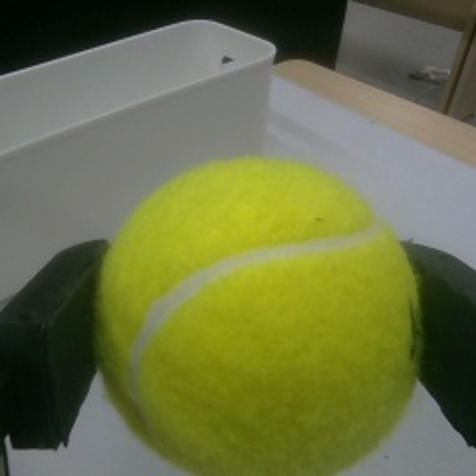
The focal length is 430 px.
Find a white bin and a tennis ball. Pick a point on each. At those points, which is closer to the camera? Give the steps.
White bin: at (28, 153), depth ≈ 21.4 cm
Tennis ball: at (256, 284), depth ≈ 6.8 cm
Comparison: 6.8 < 21.4
Answer: tennis ball
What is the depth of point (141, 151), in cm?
25.7
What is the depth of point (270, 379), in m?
0.068
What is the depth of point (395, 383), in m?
0.077
